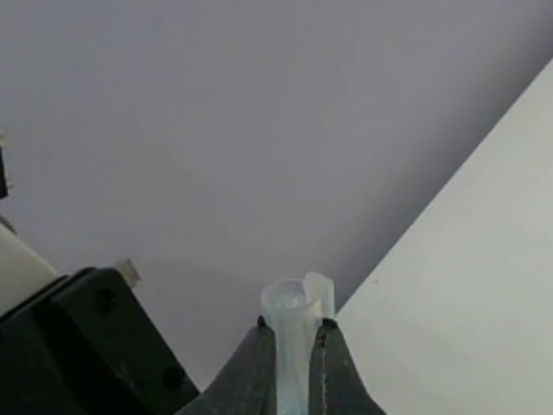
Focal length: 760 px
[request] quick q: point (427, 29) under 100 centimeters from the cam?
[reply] Yes
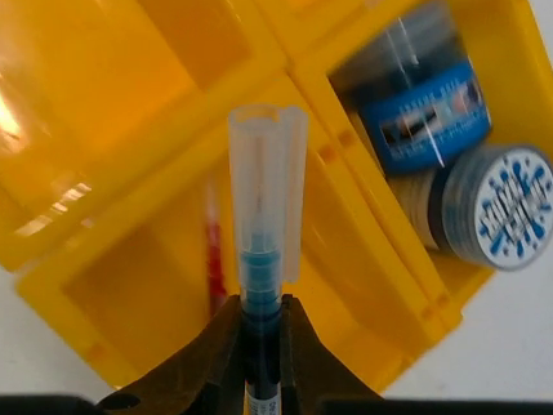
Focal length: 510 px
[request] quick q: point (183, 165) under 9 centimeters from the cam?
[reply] No
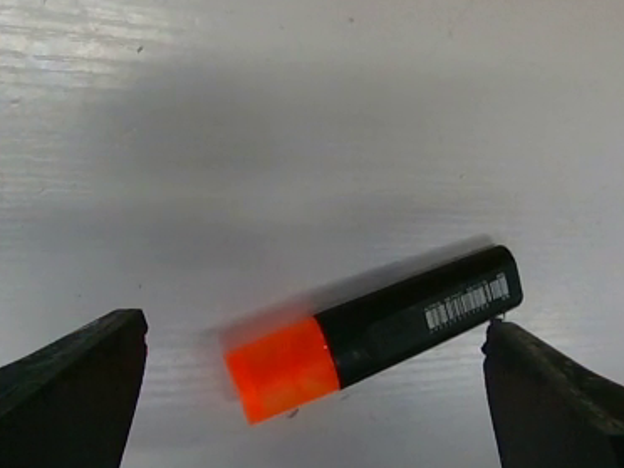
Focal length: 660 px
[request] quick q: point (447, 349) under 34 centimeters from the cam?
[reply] Yes
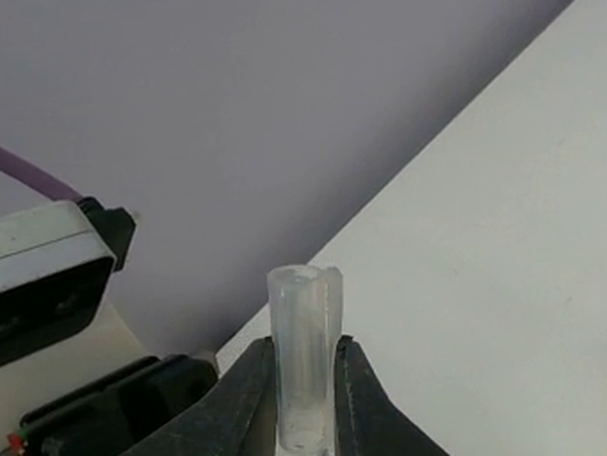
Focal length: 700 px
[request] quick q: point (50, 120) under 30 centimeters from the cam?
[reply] No
